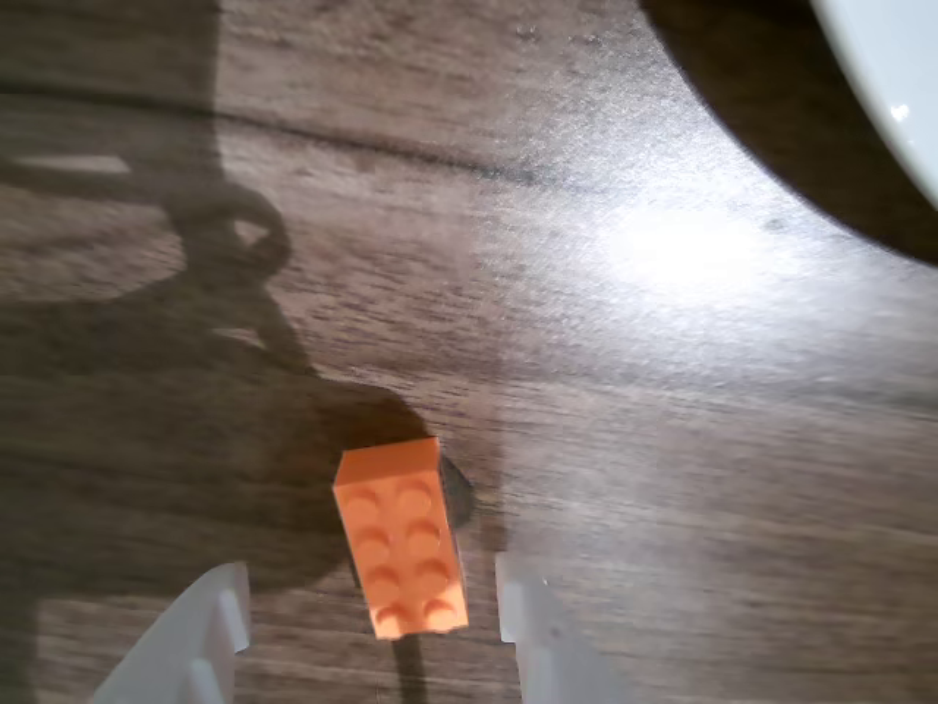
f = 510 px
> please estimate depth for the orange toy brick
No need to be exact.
Its depth is about 3 in.
